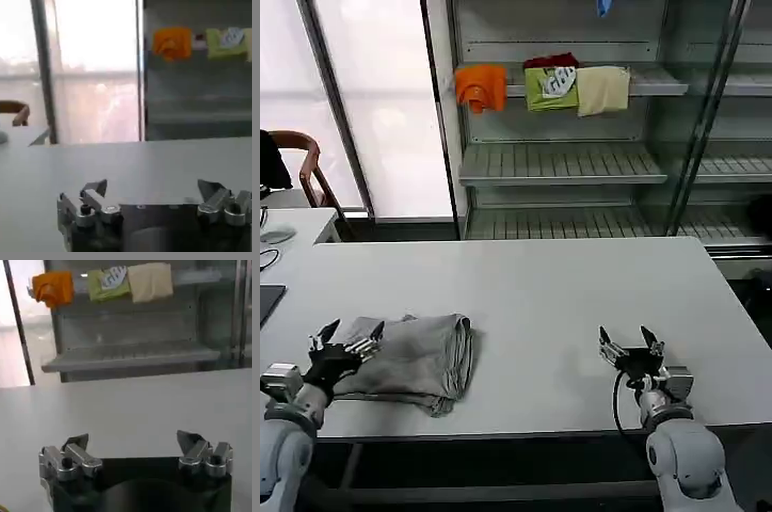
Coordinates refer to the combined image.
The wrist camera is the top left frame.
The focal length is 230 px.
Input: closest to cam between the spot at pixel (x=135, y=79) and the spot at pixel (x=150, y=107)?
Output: The spot at pixel (x=150, y=107).
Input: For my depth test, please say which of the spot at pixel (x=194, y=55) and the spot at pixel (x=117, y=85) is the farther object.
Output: The spot at pixel (x=117, y=85).
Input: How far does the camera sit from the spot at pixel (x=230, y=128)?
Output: About 1.52 metres.
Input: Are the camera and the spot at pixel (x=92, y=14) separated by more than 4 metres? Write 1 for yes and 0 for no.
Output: 0
